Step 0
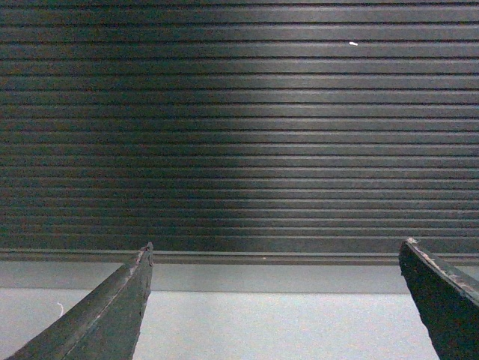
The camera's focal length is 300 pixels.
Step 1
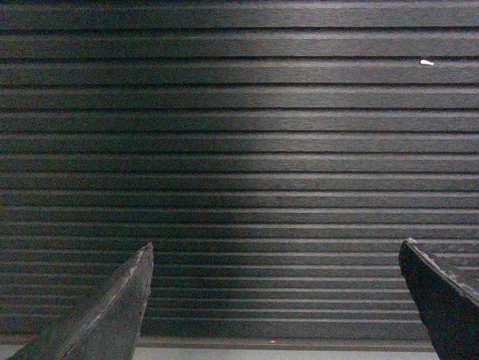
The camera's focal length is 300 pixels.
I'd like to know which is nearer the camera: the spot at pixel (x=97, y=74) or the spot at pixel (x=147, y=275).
The spot at pixel (x=147, y=275)
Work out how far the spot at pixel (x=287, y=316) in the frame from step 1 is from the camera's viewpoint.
42.9 centimeters
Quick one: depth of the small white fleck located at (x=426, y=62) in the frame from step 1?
26.4 centimeters
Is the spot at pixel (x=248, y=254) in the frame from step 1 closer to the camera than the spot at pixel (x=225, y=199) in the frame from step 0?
Yes
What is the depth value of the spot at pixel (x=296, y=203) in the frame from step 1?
34.1 centimeters
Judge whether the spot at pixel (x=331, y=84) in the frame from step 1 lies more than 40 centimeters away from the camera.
No
